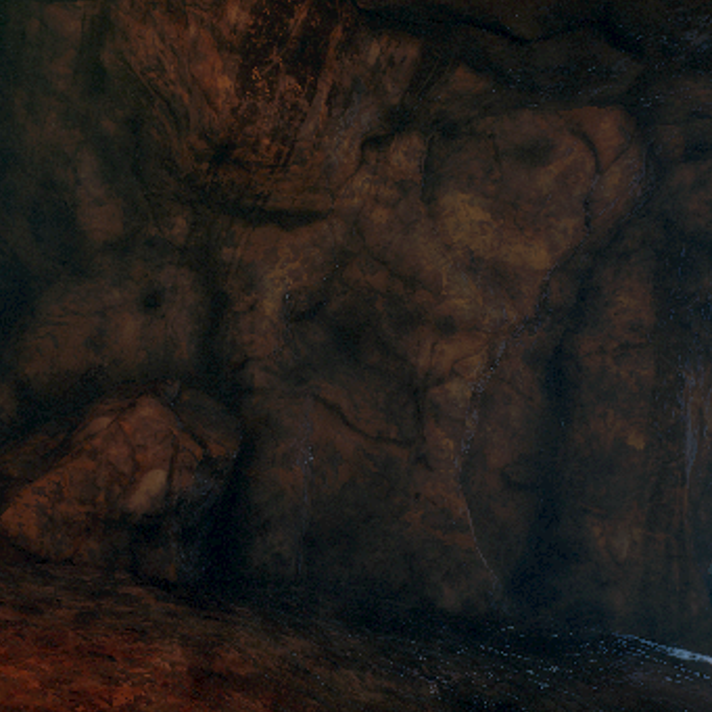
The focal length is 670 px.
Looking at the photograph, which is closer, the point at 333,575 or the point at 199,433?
the point at 199,433

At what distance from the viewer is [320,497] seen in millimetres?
6512

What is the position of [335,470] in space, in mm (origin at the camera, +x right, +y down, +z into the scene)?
(-254, 1107, 6737)

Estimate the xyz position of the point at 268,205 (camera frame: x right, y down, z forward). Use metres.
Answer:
(-0.85, -1.42, 6.13)

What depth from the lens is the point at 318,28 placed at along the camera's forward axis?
531 centimetres

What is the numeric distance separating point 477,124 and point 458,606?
181 inches

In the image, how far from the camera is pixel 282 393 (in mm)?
6343

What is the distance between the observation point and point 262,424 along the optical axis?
6028 mm

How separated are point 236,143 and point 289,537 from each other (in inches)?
132

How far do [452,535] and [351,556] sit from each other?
0.99m

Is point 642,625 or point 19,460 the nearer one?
point 19,460

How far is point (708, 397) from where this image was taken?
9253 millimetres

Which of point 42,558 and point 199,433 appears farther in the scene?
point 199,433

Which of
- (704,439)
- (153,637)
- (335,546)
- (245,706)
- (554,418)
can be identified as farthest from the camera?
(704,439)

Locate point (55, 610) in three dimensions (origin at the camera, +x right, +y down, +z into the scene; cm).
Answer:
(-159, 132, 343)

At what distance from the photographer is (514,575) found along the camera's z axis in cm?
818

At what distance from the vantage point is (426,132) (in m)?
6.80

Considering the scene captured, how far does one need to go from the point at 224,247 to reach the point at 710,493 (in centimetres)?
757

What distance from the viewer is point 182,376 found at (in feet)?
20.9

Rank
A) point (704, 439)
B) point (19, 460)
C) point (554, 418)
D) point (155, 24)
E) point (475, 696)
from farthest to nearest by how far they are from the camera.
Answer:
1. point (704, 439)
2. point (554, 418)
3. point (155, 24)
4. point (19, 460)
5. point (475, 696)

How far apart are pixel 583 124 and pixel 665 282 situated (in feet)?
7.92

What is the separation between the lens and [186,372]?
6.41 m

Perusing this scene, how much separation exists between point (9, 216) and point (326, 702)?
6.18 metres
